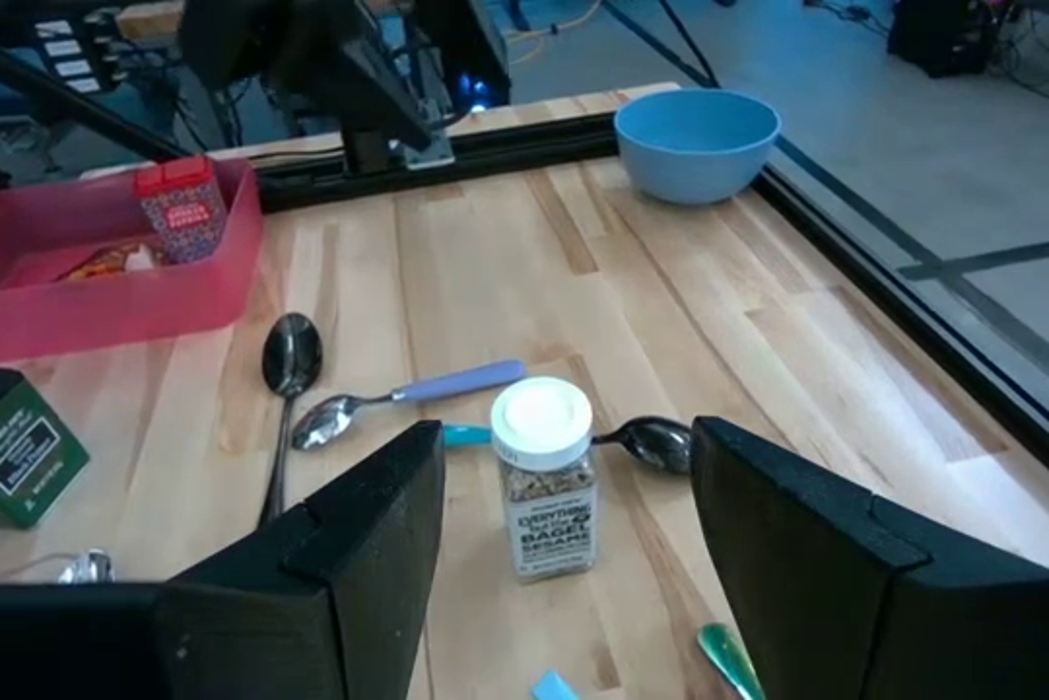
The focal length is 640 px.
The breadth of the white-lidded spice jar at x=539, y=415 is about 4 centimeters.
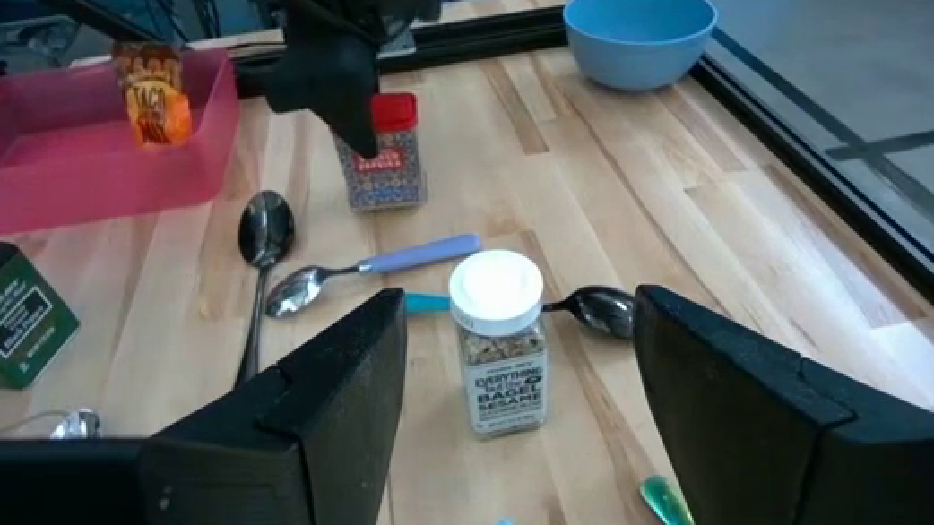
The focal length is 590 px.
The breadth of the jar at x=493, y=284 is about 4 centimeters.
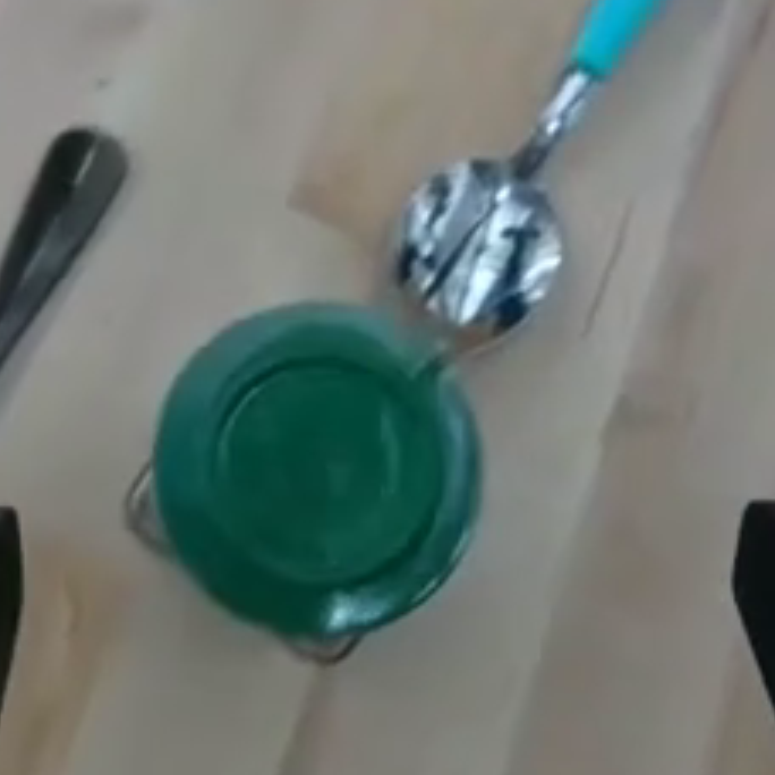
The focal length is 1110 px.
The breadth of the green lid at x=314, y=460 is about 4 centimeters.
